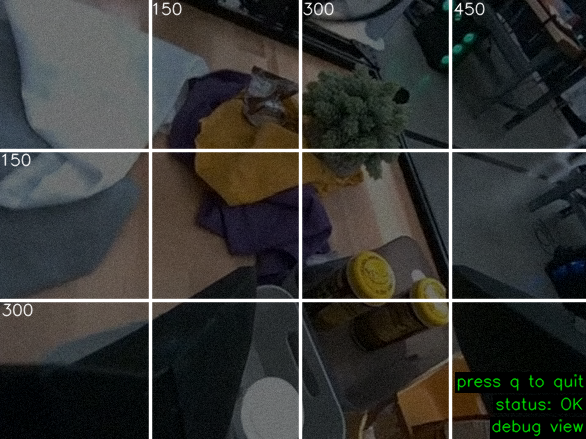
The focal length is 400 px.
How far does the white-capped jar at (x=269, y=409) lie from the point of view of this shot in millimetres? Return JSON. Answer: {"answer_mm": 255}
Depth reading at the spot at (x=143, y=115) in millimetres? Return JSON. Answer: {"answer_mm": 442}
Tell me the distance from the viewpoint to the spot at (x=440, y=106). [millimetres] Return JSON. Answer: {"answer_mm": 3673}
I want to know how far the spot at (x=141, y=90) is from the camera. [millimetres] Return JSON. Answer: {"answer_mm": 458}
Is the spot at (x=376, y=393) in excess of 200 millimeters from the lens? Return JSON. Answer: {"answer": true}
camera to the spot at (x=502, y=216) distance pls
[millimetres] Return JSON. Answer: {"answer_mm": 3212}
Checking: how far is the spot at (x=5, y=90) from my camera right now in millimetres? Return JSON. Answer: {"answer_mm": 380}
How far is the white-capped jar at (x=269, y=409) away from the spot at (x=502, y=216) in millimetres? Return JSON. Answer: {"answer_mm": 3448}
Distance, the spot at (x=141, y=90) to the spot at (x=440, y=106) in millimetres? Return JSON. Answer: {"answer_mm": 3695}
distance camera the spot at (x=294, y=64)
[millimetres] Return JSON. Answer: {"answer_mm": 694}
